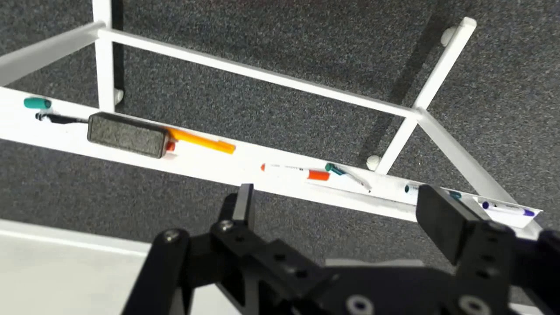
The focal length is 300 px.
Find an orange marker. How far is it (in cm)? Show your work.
Location: (277, 169)
Edges: (260, 168), (329, 176)
Size in pixels = √((329 − 260)² + (176 − 168)²) = 69 px
Actual size ≈ 13.7 cm
Depth = focal length × actual size ÷ size in pixels = 300 × 13.7 ÷ 69 = 59.6 cm
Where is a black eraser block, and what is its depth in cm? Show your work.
Location: (117, 131)
Edges: (88, 124), (166, 143)
Size in pixels = √((166 − 88)² + (143 − 124)²) = 80 px
Actual size ≈ 13.2 cm
Depth = focal length × actual size ÷ size in pixels = 300 × 13.2 ÷ 80 = 49.5 cm
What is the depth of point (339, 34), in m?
1.197
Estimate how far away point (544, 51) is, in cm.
125.8
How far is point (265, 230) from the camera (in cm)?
184.5
